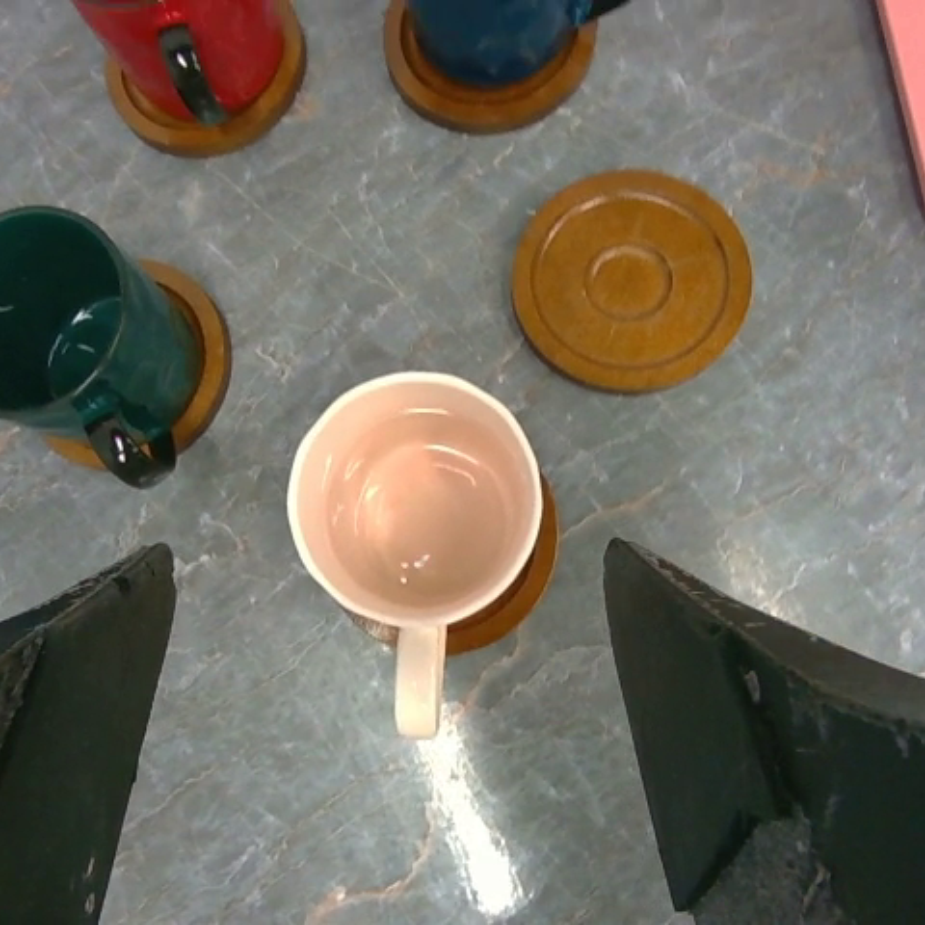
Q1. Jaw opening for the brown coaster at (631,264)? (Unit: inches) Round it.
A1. Best guess: 4 in.

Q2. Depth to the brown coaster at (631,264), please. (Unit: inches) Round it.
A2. Looks like 14 in.

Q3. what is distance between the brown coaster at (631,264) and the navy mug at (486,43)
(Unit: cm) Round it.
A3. roughly 12 cm

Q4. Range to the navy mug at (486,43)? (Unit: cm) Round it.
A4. Roughly 35 cm from the viewpoint.

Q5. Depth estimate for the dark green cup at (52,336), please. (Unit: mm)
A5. Around 369 mm.

